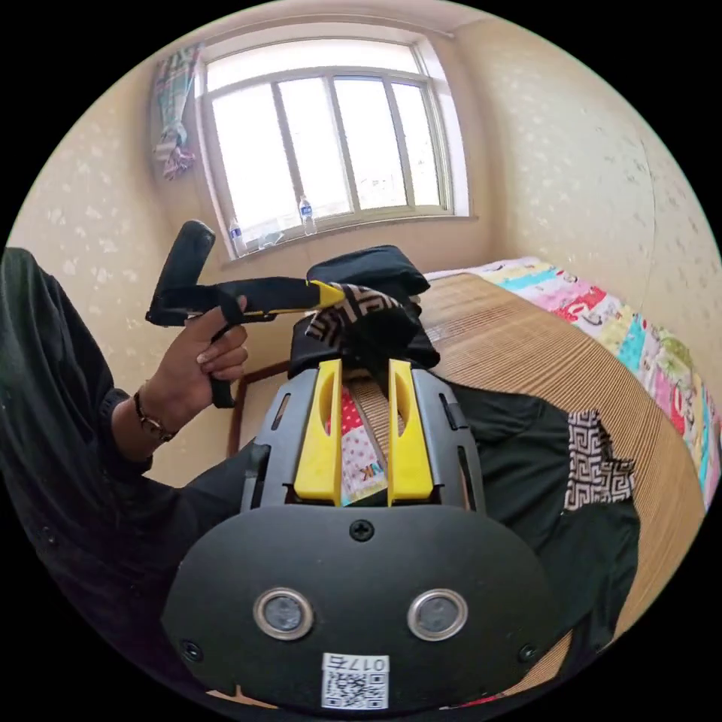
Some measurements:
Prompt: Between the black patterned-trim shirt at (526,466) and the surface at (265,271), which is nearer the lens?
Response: The black patterned-trim shirt at (526,466).

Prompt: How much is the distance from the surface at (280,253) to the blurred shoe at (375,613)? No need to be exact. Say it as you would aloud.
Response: No blurred shoe visible.

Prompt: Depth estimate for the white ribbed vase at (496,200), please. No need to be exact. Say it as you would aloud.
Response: Not in this picture.

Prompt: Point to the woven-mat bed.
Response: (526,338)

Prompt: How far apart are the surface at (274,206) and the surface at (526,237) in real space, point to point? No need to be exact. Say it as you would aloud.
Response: Two hundred twenty-seven centimetres.

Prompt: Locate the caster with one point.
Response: Not in view.

